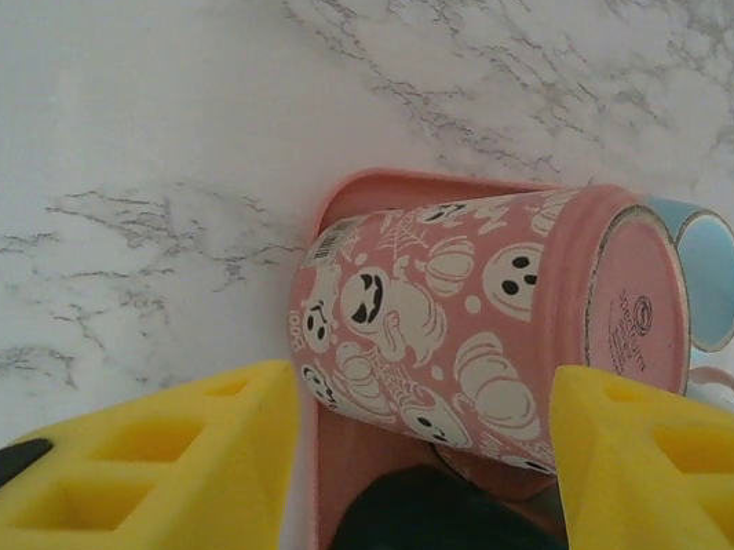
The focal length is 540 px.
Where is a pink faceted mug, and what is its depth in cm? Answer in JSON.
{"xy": [437, 316], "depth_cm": 15.0}
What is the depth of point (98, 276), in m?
0.18
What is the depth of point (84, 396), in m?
0.18
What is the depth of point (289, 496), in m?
0.21
